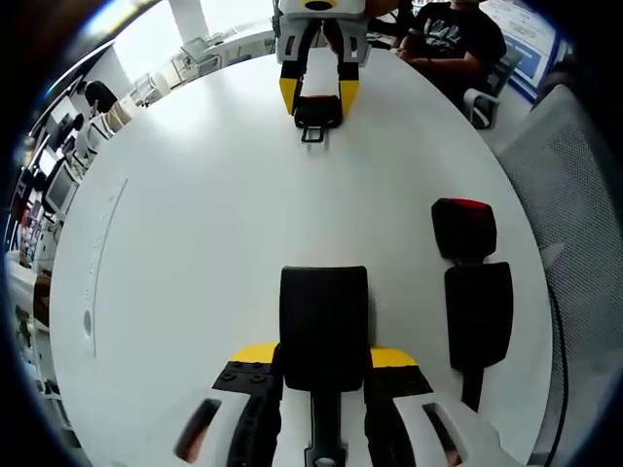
The real-world distance between the point at [257, 156] and the point at [176, 186] is approximately 11.1 centimeters.
Measured from the camera, the point at [176, 186] is 20.1 centimeters away.
The photo places the point at [283, 136] at a depth of 21.0 centimeters.
Measured from the camera, the point at [257, 156] is 20.1 centimeters away.
The distance between the camera and the point at [195, 137] comes out to 23.8 centimeters.
In camera coordinates, the point at [425, 221] has a depth of 15.8 centimeters.
